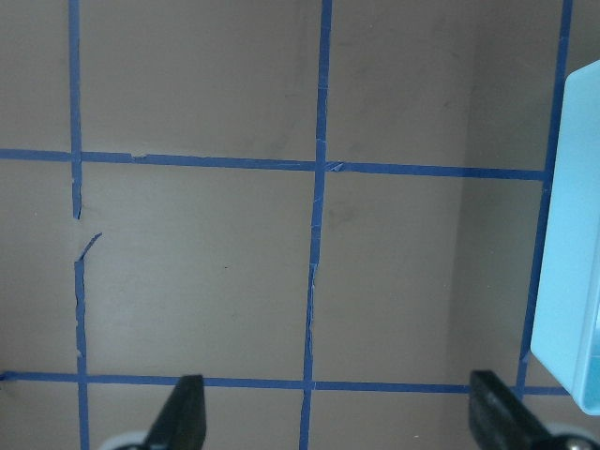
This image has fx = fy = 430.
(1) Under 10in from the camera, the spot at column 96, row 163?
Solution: no
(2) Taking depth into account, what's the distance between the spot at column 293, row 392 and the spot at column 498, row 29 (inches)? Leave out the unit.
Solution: 17.0
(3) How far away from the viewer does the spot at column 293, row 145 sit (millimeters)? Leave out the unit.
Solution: 438
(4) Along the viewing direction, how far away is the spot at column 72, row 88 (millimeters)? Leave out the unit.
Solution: 425
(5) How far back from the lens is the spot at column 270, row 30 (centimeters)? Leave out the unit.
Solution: 42.1
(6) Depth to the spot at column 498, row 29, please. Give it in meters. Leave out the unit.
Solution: 0.425
